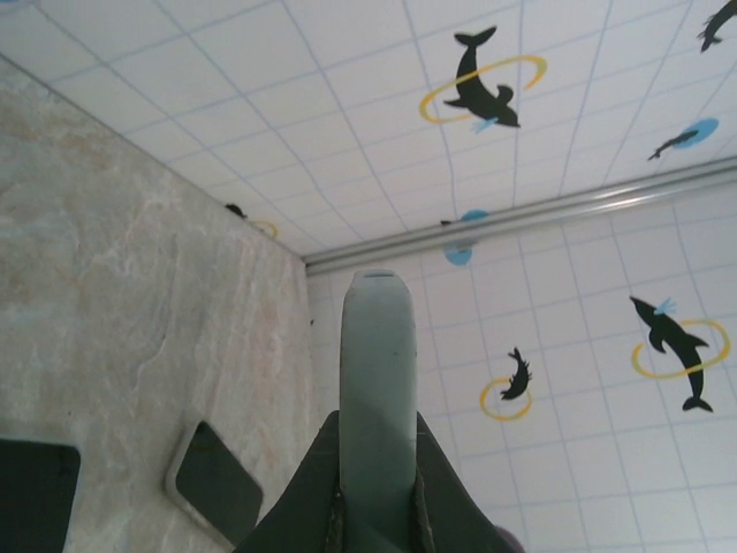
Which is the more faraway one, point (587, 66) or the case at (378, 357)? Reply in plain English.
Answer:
Looks like point (587, 66).
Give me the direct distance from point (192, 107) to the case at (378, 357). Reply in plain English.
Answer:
I'd say 0.426 m.
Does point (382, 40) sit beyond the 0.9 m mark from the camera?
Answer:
no
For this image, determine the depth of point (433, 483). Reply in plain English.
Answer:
The depth is 0.064 m.
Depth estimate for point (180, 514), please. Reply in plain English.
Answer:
Depth: 0.390 m.
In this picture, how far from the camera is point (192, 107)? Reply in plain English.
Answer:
Depth: 0.423 m.
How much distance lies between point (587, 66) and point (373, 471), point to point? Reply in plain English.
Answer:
The distance is about 0.497 m.
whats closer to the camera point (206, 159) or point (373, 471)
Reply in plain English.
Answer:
The nearer one is point (373, 471).
